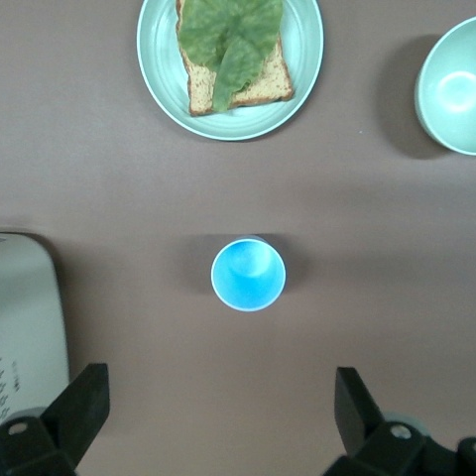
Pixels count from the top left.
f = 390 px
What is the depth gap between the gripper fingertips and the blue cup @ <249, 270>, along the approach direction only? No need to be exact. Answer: 31cm.
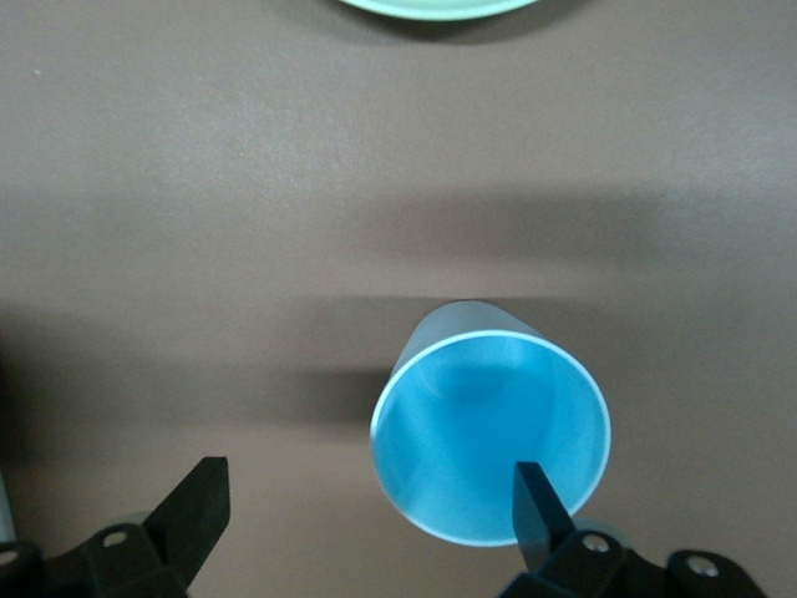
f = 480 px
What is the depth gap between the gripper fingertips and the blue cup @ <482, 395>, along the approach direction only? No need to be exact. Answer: 7cm.
